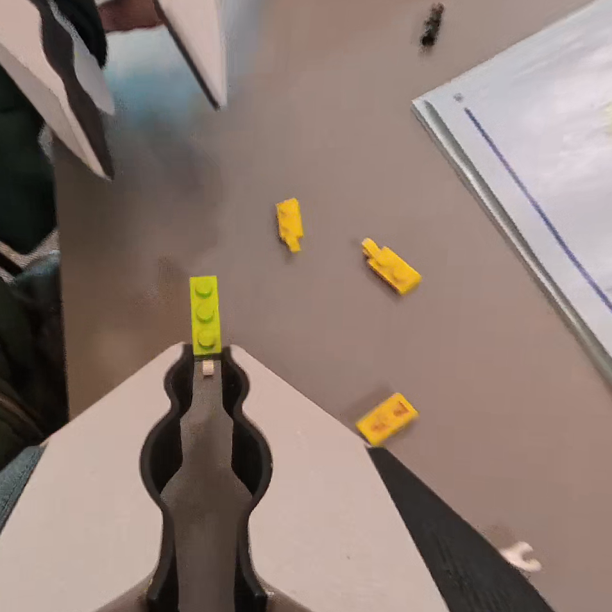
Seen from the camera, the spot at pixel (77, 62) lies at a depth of 19.4 centimetres.
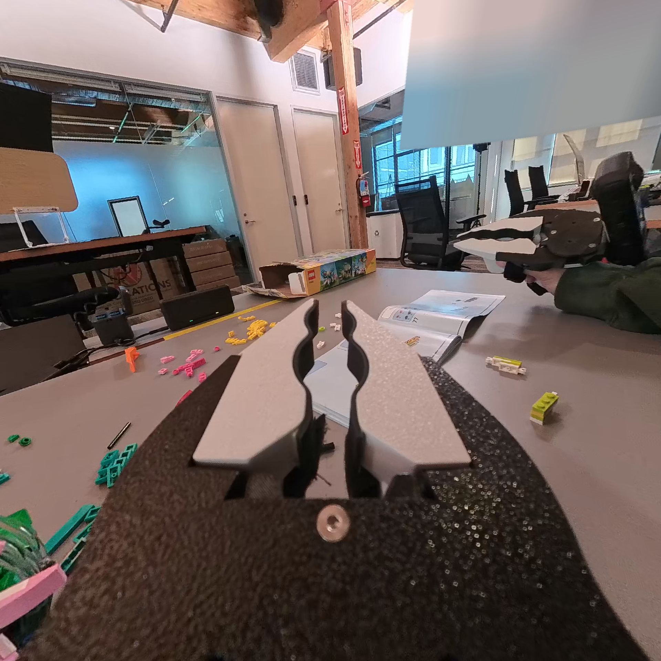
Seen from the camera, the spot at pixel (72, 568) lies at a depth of 15.2 centimetres.
